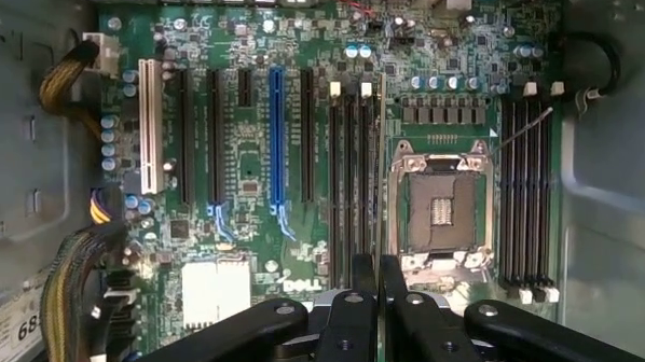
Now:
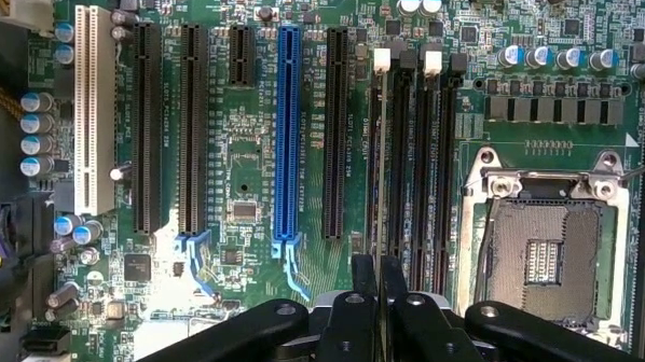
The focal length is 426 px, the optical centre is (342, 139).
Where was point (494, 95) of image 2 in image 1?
[406, 107]
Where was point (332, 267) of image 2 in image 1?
[309, 221]
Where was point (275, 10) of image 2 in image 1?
[266, 57]
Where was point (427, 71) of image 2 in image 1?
[363, 95]
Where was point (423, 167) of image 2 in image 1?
[364, 154]
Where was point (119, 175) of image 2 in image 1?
[169, 167]
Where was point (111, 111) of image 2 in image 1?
[161, 126]
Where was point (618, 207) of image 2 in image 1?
[486, 174]
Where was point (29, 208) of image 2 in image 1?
[112, 190]
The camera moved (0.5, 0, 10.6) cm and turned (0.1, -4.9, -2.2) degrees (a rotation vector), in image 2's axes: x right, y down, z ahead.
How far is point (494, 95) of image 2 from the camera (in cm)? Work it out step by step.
In image 1: (406, 107)
Lens distortion: small
Corrected for the turn = (406, 107) rotated by (-0.1, 4.9, 2.2) degrees = (445, 110)
Parallax in x = 445 - 494 = -49 px
Pixels from centre = 445 - 342 = 103 px
Depth = (focal length * move right - pixels from centre * move ahead) / parallax = (426 * 0.5 - 103 * 10.6) / (-49) = (213 - 1091.8) / (-49) = -878.8 / (-49) = 17.9 cm
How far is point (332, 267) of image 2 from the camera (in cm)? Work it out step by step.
In image 1: (309, 221)
Lens distortion: small
Corrected for the turn = (309, 221) rotated by (-0.1, 4.9, 2.2) degrees = (342, 221)
Parallax in y = 221 - 267 = -46 px
Pixels from centre = 221 - 139 = 82 px
Depth = (focal length * move down - pixels from centre * move ahead) / parallax = (426 * 0 - 82 * 10.6) / (-46) = (0 - 869.2) / (-46) = -869.2 / (-46) = 18.9 cm
